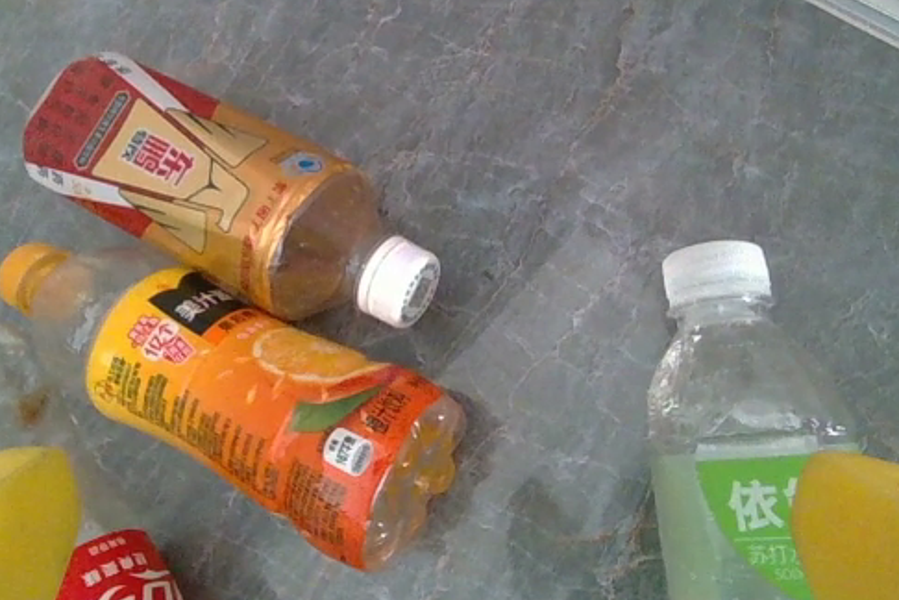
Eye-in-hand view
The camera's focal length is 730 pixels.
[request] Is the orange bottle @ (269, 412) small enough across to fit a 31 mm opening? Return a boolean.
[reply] false
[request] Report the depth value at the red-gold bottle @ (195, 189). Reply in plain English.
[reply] Around 264 mm.
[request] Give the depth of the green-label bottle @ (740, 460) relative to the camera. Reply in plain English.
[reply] It's about 192 mm away.
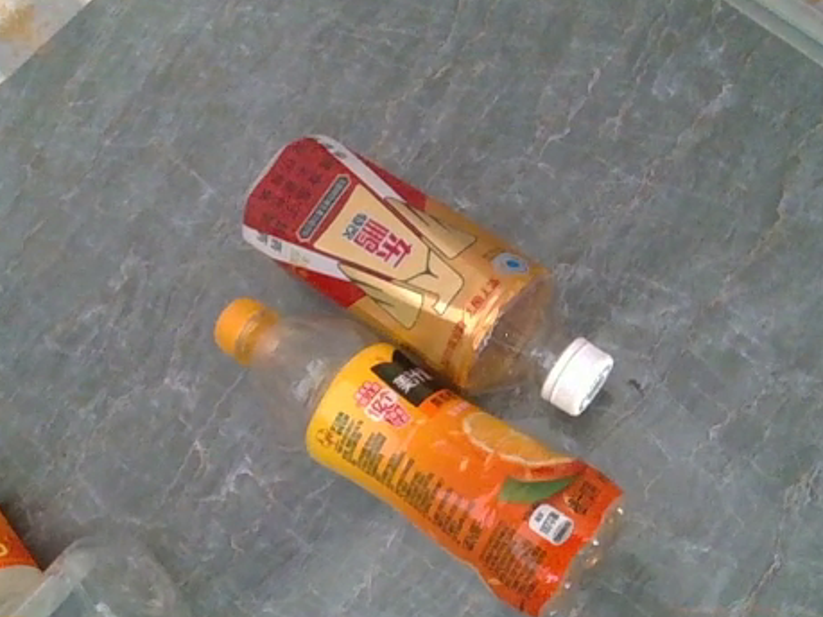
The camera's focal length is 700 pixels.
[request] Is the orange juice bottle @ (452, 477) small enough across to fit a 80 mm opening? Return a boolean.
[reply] true
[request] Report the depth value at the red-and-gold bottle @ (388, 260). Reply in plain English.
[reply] Around 301 mm.
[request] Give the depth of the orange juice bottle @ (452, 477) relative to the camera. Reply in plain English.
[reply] It's about 273 mm away.
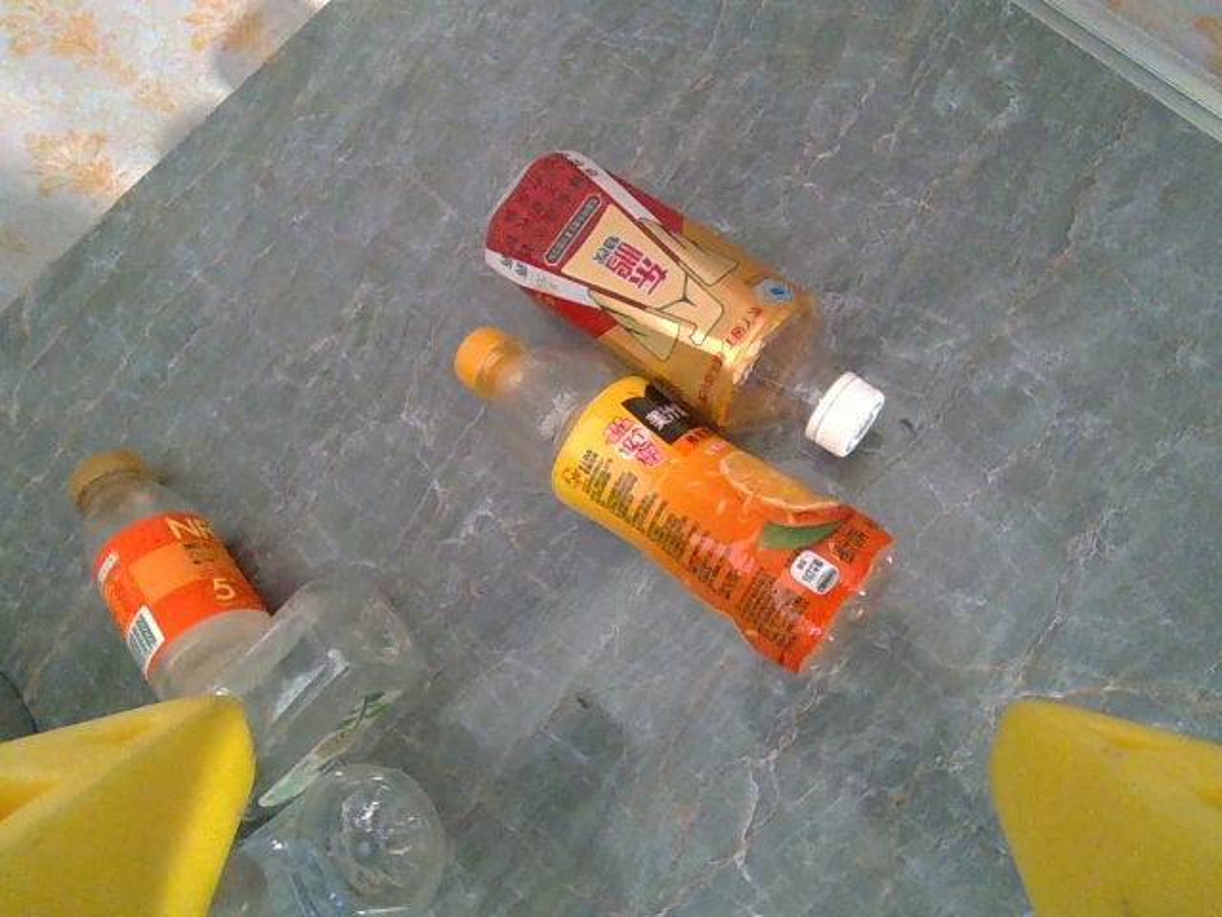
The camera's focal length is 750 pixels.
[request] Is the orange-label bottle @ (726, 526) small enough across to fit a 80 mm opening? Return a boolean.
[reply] true
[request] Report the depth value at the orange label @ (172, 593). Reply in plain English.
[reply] Around 346 mm.
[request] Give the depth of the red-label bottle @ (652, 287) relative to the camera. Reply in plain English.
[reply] It's about 296 mm away.
